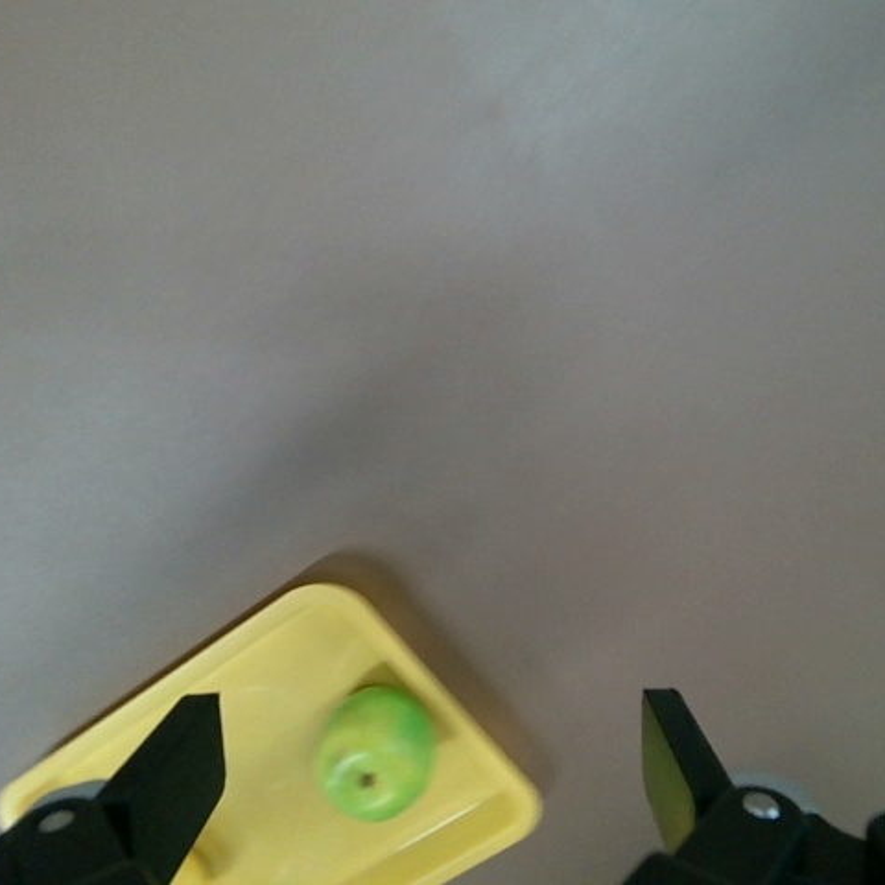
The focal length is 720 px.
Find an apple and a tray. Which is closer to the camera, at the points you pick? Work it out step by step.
Apple: pixel (377, 753), depth ≈ 46.8 cm
Tray: pixel (283, 673), depth ≈ 51.9 cm
Compare the depths: 46.8 < 51.9
Answer: apple
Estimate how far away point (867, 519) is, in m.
0.489
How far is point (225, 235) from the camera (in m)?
0.419
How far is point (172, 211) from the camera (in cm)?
41.3
